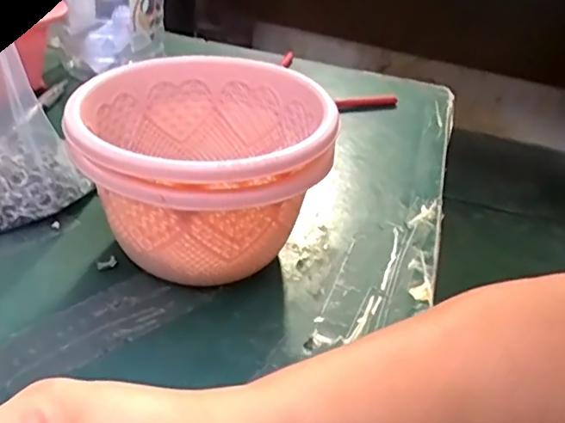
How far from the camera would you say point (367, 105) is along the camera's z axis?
0.590 metres

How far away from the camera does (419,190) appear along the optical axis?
0.468 metres

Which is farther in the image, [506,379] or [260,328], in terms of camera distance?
[260,328]

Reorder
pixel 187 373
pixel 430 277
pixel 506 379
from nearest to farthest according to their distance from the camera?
pixel 506 379, pixel 187 373, pixel 430 277

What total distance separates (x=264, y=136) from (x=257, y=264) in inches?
3.81

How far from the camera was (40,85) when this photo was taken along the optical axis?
531 millimetres

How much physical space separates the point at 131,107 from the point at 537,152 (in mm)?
2031

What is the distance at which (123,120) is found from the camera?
37.4 cm

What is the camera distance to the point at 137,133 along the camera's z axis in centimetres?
38.5

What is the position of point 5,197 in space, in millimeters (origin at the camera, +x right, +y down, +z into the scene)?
(-177, -9, 376)

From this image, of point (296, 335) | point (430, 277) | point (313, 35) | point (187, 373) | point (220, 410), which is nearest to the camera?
point (220, 410)

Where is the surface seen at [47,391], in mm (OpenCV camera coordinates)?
(-69, 53, 174)

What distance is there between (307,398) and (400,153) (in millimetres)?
349

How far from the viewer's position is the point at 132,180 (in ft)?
0.919

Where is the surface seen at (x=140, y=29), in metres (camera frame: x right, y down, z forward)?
(-0.134, -0.173, 0.558)

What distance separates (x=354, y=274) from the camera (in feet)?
1.252

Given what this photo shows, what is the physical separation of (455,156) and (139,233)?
1.773 meters

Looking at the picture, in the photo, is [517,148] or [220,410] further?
[517,148]

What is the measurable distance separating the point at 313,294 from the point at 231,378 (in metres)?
0.082

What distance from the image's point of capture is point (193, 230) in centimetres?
30.6

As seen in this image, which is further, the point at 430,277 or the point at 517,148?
the point at 517,148

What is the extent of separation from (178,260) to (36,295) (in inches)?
3.41

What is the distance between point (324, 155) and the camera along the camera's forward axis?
315mm
